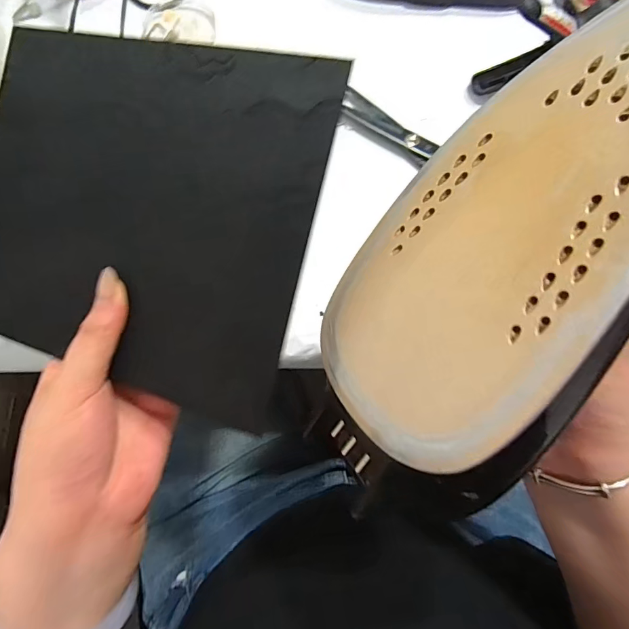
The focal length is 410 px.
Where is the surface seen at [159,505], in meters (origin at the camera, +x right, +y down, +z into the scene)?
(-0.175, 0.210, 0.474)

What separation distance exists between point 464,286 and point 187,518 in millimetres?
433

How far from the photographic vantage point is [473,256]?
174mm

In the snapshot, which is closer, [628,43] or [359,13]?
[628,43]

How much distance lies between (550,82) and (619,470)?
0.210 m

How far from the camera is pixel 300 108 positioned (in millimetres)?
194

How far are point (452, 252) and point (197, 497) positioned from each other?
417 mm

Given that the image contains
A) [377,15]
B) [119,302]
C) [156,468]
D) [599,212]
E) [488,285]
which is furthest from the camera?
[377,15]

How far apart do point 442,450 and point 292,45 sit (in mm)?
480

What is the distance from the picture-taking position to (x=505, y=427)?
0.512 feet

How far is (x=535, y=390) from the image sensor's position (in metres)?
0.151

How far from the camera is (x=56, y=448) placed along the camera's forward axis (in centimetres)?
20.5

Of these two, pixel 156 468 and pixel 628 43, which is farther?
pixel 156 468

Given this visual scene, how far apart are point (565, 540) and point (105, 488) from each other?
0.288 meters

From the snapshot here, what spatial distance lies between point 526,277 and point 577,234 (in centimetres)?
2.2

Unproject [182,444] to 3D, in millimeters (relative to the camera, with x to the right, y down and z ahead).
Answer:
(-158, 149, 494)

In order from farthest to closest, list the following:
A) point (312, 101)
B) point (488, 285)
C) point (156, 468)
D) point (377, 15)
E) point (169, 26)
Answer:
1. point (377, 15)
2. point (169, 26)
3. point (156, 468)
4. point (312, 101)
5. point (488, 285)

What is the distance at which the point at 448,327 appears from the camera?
0.177 meters

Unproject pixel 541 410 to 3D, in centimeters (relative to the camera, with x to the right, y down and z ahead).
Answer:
(7.7, 3.1, 14.9)

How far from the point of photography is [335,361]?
213 mm

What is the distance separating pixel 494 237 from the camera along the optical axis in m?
0.170

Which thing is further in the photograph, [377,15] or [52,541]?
[377,15]

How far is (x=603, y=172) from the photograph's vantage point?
14.8cm
